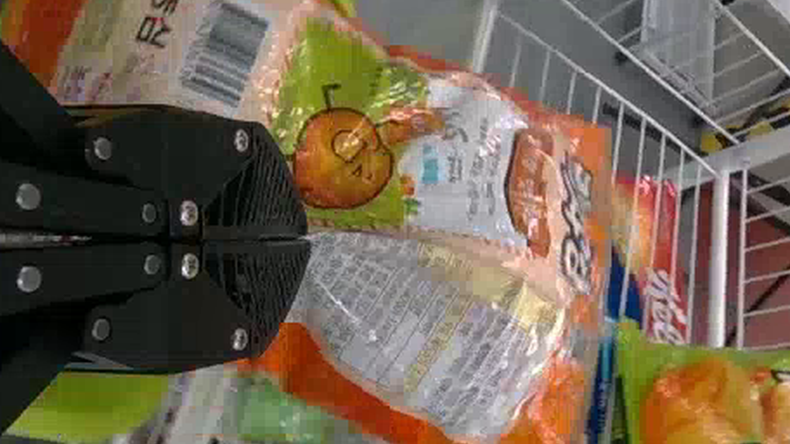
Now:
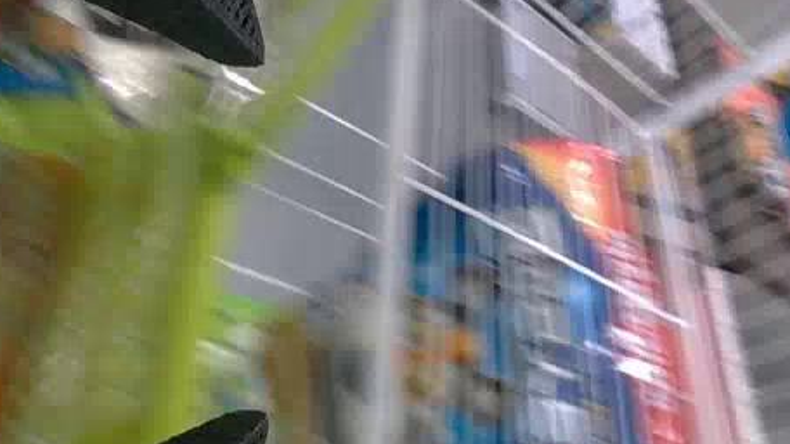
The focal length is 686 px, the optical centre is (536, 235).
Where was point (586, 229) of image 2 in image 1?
[629, 269]
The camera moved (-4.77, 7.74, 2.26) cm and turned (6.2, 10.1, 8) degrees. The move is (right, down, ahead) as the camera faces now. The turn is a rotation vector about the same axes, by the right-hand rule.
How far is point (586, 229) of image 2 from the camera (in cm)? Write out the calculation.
Match in image 1: (629, 269)
Lens distortion: small
Corrected for the turn = (629, 269) rotated by (-6.2, -10.1, -8) degrees = (517, 339)
Shift in y = 339 - 229 = 110 px
Pixels from centre = 339 - 235 = 104 px
Depth = (focal length · move down - pixels from centre · move ahead) / shift = (686 · 7.74 - 104 · 2.26) / 110 = (5309.64 - 235.04) / 110 = 5074.6 / 110 = 46.1 cm
